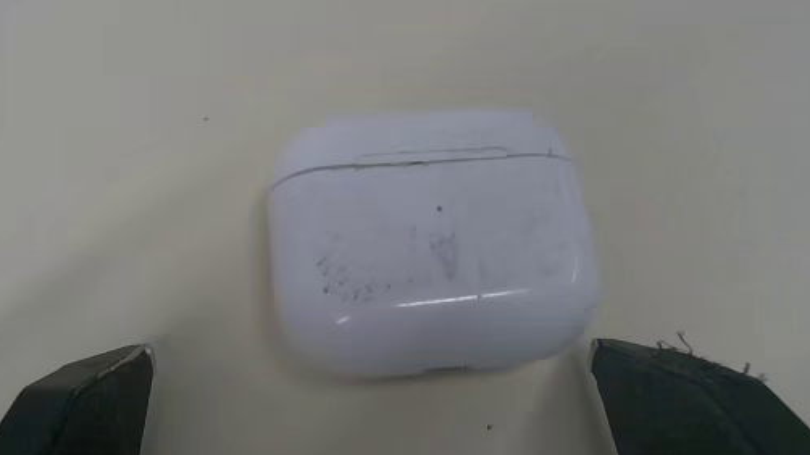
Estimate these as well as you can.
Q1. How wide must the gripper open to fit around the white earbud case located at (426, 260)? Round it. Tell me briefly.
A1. Around 2 inches, I'd say.

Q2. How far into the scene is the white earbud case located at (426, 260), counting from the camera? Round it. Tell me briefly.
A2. Around 3 inches.

